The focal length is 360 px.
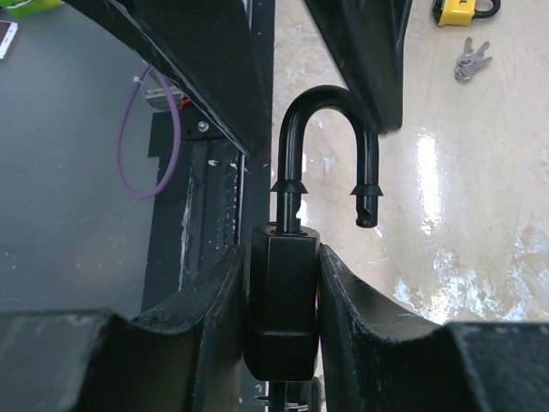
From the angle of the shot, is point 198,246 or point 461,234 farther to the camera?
point 198,246

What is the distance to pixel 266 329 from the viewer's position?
0.069 metres

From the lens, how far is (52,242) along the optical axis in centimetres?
48.2

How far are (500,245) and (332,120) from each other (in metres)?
0.223

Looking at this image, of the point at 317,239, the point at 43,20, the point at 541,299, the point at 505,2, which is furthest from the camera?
the point at 43,20

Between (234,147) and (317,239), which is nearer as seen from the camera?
(317,239)

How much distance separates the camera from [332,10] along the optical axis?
3.48 inches

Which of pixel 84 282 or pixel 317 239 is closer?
pixel 317 239

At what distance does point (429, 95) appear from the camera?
0.398 meters

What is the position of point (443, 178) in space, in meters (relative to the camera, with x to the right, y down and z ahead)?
(0.178, -0.029, 0.369)

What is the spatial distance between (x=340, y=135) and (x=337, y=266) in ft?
1.066

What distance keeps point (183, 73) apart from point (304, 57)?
370 mm

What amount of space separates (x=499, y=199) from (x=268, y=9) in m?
0.388

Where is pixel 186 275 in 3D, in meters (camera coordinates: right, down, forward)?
(-0.102, 0.081, 0.415)

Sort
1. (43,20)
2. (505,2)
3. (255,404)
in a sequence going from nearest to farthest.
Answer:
(255,404), (505,2), (43,20)

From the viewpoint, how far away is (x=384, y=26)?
0.102 m

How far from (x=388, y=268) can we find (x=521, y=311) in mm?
124

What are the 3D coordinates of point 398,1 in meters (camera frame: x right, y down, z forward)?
(0.038, -0.063, 0.107)

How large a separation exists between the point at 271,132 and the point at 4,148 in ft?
1.413

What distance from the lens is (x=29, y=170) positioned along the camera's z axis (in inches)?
20.92

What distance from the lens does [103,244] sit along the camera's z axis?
0.458 m

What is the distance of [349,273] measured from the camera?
0.351 ft

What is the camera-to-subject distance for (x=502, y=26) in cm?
39.7
